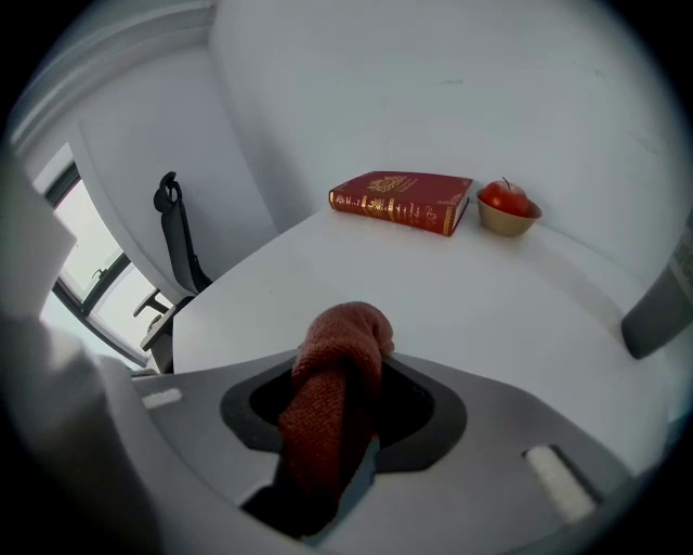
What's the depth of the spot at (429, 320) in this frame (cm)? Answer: It's about 15 cm away.
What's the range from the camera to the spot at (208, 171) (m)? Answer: I'd say 0.83 m.
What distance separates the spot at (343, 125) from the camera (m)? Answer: The spot at (343, 125) sits about 0.38 m away.
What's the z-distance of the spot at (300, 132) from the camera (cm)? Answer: Around 49 cm.
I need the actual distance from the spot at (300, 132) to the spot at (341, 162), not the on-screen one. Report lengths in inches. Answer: Roughly 9 in in a straight line.
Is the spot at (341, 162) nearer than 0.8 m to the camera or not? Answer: Yep.
